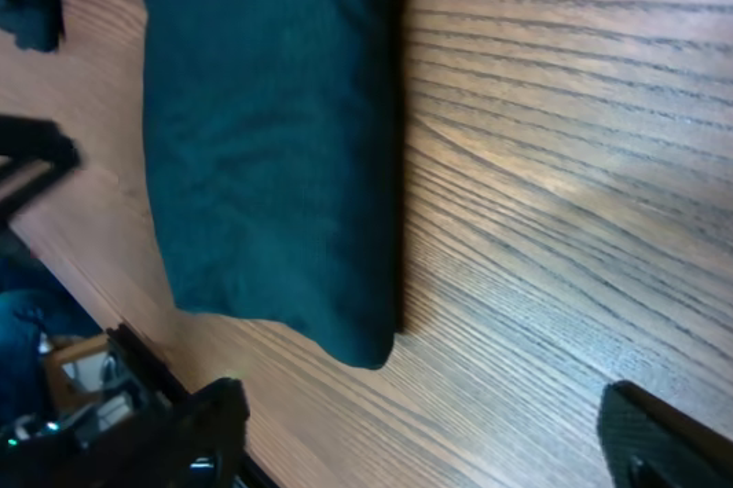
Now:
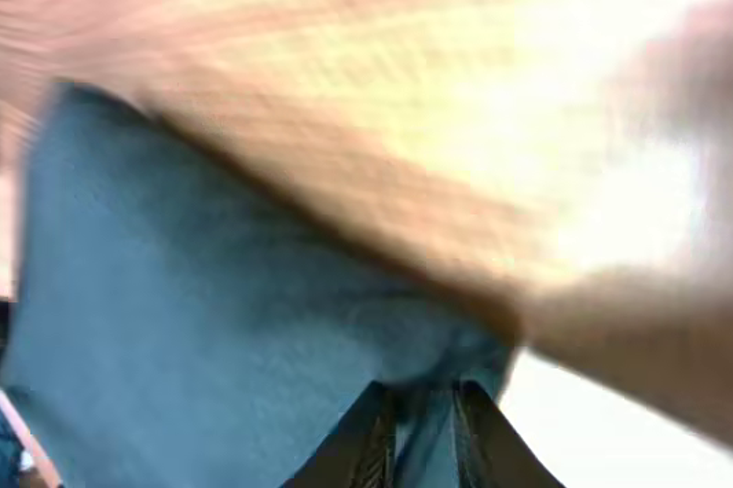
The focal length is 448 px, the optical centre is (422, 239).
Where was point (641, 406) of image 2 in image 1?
[571, 177]
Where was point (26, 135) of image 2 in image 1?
[119, 12]
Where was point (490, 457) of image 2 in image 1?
on the gripper
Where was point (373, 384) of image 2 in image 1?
on the gripper
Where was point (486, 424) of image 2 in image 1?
on the gripper
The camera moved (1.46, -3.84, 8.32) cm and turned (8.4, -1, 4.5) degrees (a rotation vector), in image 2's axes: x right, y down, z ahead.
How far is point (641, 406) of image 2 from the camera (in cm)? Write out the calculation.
Same point in image 1: (571, 177)
Lens distortion: small
With the camera's turn undone = (571, 177) rotated by (-8.4, 1, -4.5) degrees = (575, 231)
Shift in y = 231 - 406 = -175 px
Pixels from centre = 231 - 239 = -8 px
Depth = (focal length * move down - pixels from centre * move ahead) / shift = (448 * (-3.84) - (-8) * 8.32) / (-175) = (-1720.32 - (-66.56)) / (-175) = -1653.76 / (-175) = 9.5 cm
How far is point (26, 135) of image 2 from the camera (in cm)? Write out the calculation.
Same point in image 1: (119, 12)
Lens distortion: small
With the camera's turn undone = (119, 12) rotated by (-8.4, 1, -4.5) degrees = (133, 113)
Shift in x = 133 - 26 = 107 px
Pixels from centre = 133 - 422 = -289 px
Depth = (focal length * move right - pixels from centre * move ahead) / shift = (448 * 1.46 - (-289) * 8.32) / 107 = (654.08 - (-2404.48)) / 107 = 3058.56 / 107 = 28.6 cm
